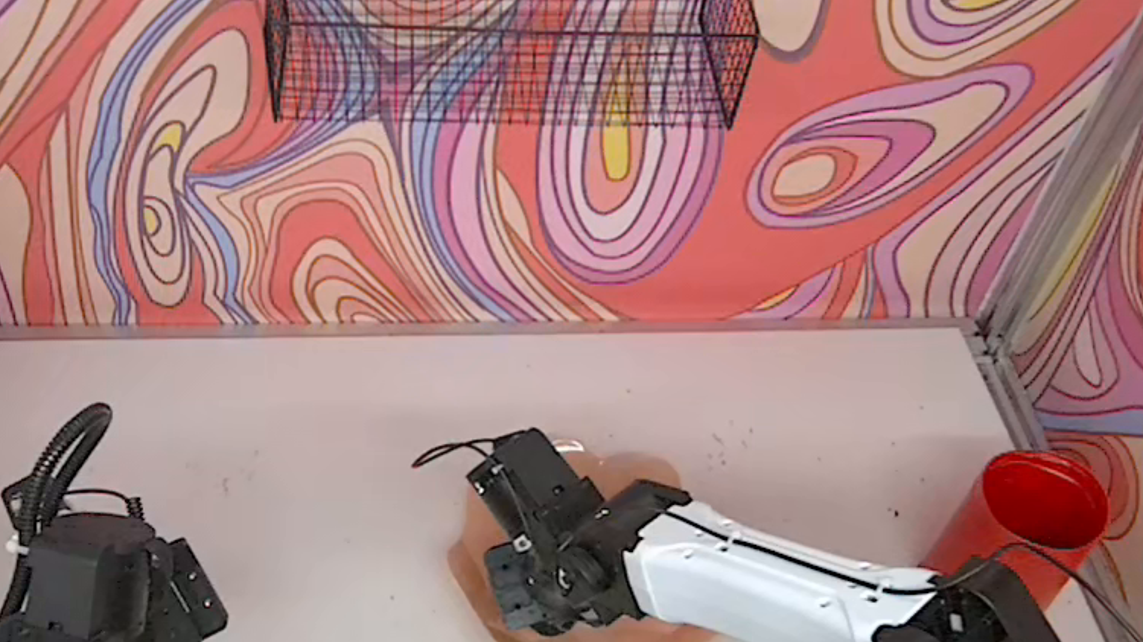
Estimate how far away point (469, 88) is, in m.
1.077
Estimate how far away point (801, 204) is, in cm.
117.7
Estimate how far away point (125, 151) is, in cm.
110.8
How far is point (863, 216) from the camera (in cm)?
118.2
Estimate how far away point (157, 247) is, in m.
1.192
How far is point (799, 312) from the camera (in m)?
1.279
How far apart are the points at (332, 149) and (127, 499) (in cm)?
53.6
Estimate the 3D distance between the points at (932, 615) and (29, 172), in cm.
93.4
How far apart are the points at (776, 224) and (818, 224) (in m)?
0.047
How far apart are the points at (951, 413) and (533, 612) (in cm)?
59.2
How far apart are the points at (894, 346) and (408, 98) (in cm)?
62.2
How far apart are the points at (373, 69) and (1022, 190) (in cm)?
68.6
